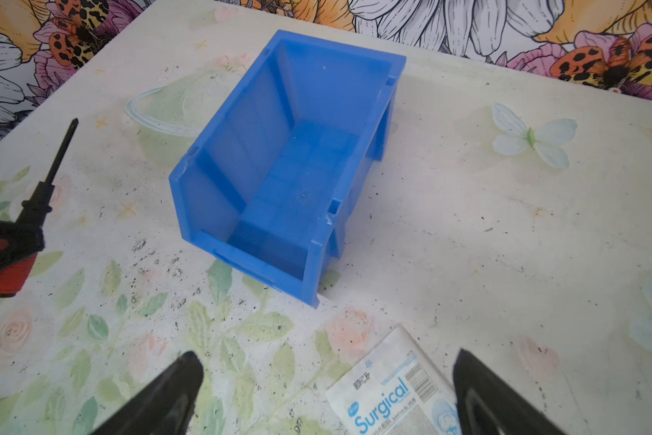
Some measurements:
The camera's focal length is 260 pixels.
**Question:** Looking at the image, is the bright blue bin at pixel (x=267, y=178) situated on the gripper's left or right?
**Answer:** Left, no doubt.

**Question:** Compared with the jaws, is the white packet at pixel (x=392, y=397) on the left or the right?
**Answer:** Pretty sure it's right.

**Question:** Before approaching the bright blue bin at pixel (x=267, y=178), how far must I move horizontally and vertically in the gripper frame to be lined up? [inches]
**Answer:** You'd move 3.0 inches to the left and 1.1 inches down.

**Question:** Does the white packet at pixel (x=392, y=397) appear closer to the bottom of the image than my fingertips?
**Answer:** Yes.

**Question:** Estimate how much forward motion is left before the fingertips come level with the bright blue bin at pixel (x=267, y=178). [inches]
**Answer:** Around 10.7 inches to go.

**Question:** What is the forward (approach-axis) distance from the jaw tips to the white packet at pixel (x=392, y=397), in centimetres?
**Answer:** Something like 8.0 centimetres.

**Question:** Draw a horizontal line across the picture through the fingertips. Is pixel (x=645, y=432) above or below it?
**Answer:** Pixel (x=645, y=432) appears below the fingertips in the picture.

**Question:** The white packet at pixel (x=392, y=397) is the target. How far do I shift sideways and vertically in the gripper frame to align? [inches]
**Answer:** To center the white packet at pixel (x=392, y=397) on the tool axis, the gripper moves 2.5 inches to the right and 6.3 inches down.

